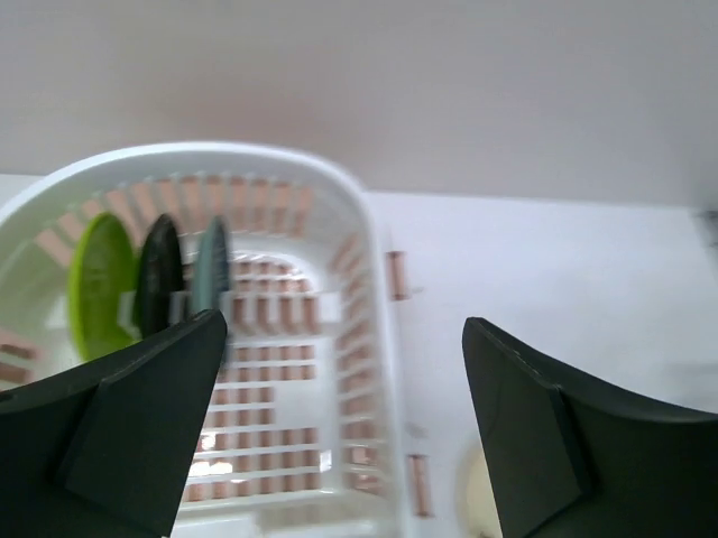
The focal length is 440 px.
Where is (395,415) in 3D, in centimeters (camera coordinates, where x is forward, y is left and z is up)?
(33.4, -2.8, -10.8)

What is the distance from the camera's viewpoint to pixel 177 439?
115 millimetres

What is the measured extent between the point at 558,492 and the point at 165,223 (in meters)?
0.362

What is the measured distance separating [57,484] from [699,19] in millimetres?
535

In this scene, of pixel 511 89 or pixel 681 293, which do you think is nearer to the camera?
pixel 511 89

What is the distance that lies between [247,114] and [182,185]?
0.101m

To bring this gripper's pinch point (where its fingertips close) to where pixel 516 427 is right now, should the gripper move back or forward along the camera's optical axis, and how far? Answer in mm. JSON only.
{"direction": "back", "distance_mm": 51}

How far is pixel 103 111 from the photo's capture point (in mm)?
426

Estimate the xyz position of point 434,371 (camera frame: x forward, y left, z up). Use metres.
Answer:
(0.529, -0.091, -0.118)

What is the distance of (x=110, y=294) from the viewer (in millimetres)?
394

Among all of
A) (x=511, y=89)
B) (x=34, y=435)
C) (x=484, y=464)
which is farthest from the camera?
(x=484, y=464)

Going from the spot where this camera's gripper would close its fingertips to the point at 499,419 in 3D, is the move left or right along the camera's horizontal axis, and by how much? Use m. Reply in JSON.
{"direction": "right", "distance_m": 0.041}

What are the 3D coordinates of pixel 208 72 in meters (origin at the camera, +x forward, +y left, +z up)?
(0.394, 0.136, 0.181)

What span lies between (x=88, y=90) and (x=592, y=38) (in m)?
0.463

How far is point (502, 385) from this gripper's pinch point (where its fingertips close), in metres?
0.059

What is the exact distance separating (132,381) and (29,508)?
0.029 meters

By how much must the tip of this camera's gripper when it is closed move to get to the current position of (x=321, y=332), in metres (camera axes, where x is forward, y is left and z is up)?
(0.336, 0.035, -0.049)

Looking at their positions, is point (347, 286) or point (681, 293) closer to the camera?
point (347, 286)

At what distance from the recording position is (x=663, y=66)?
1.417 feet

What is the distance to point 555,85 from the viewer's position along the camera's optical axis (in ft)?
1.457

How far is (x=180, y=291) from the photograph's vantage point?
44.4 cm

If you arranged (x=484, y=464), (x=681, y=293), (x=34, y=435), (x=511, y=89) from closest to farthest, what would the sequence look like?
(x=34, y=435)
(x=511, y=89)
(x=484, y=464)
(x=681, y=293)

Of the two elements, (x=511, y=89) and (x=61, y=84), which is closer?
(x=61, y=84)

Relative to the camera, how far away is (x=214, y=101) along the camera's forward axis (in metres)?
0.427

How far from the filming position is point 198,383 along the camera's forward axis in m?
0.129

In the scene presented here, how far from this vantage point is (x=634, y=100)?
1.559ft

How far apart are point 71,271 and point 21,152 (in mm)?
247
